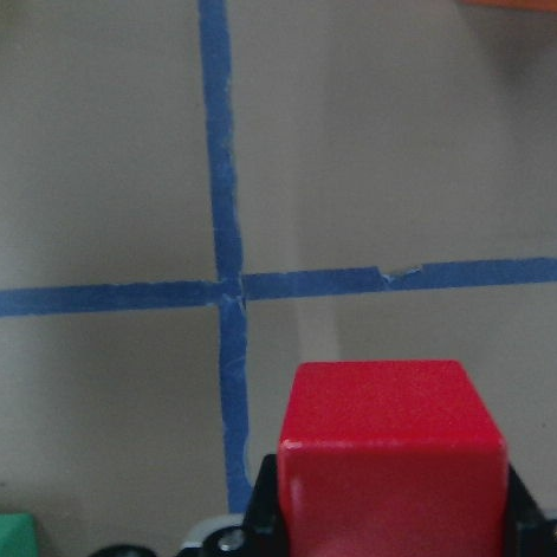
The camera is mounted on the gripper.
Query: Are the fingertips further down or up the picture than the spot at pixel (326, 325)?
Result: Down.
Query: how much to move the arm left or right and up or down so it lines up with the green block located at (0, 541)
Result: Left by 13.0 centimetres / down by 3.4 centimetres.
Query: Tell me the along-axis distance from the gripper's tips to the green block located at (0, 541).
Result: 2.5 centimetres.
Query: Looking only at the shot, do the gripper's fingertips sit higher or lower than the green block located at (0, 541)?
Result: Higher.
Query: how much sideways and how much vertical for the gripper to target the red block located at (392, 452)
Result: Right by 0.0 centimetres / up by 2.3 centimetres.
